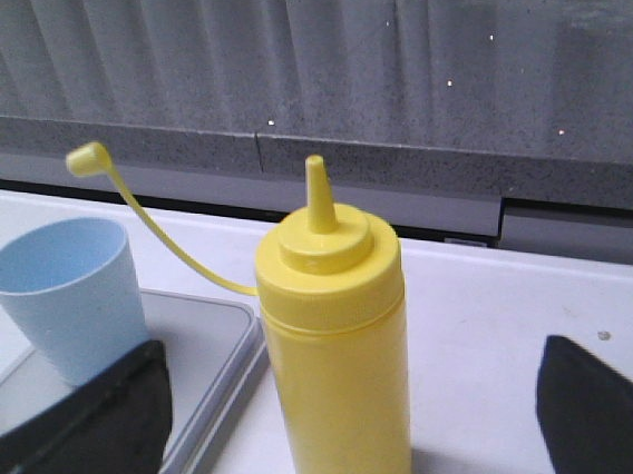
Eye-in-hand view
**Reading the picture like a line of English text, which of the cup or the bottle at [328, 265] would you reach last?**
the bottle

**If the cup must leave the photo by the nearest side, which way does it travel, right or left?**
left

